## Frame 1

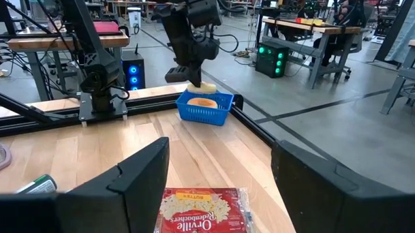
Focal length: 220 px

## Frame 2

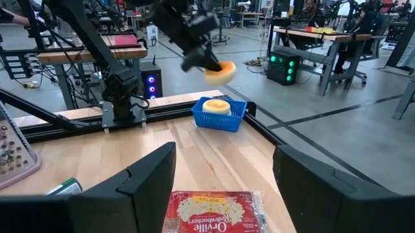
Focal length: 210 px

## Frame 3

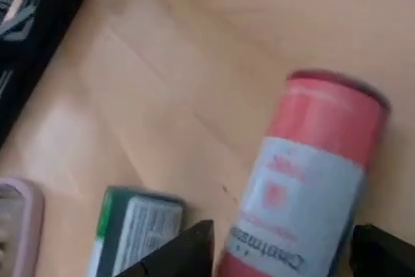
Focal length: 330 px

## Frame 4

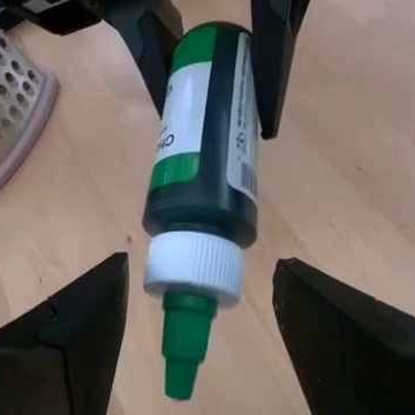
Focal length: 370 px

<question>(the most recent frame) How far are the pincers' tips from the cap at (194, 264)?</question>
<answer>1.6 cm</answer>
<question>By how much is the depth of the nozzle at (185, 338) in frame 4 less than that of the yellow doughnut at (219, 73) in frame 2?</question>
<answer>41.4 cm</answer>
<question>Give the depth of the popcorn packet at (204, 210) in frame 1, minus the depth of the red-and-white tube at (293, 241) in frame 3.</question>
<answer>27.9 cm</answer>
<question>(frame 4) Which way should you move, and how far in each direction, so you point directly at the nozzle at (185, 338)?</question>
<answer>0.6 cm to the left, 0.8 cm down</answer>
